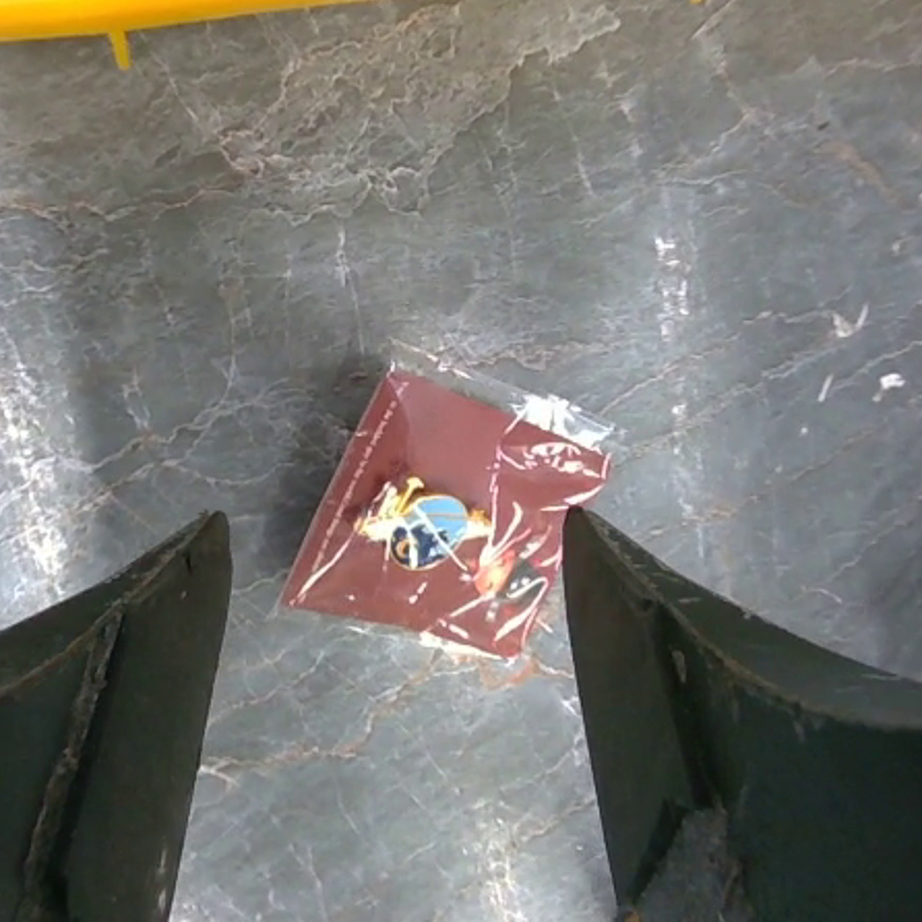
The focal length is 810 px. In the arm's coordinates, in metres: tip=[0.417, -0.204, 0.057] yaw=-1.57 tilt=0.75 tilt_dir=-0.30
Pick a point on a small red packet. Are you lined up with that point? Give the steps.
Small red packet: pixel (437, 530)
Spot straight below the gripper: (354, 492)
Offset right in the picture ≈ 0.021 m
Offset up in the picture ≈ -0.011 m
Picture right, in the arm's axes = (cos(yaw), sin(yaw)) = (cos(-1.57), sin(-1.57)) = (0.001, -1.000)
Picture up, in the arm's axes = (-sin(yaw), cos(yaw)) = (1.000, 0.001)
Move = offset right × picture right + offset up × picture up = 0.021 × (0.001, -1.000) + (-0.011) × (1.000, 0.001) = (-0.011, -0.021) m
Goal = tip + move = (0.417, -0.204) + (-0.011, -0.021) = (0.406, -0.225) m
Length of the move = √((-0.011)² + (-0.021)²) = 0.024 m
Lined up (within 0.02 m)? 0.024 ≥ 0.02, so no
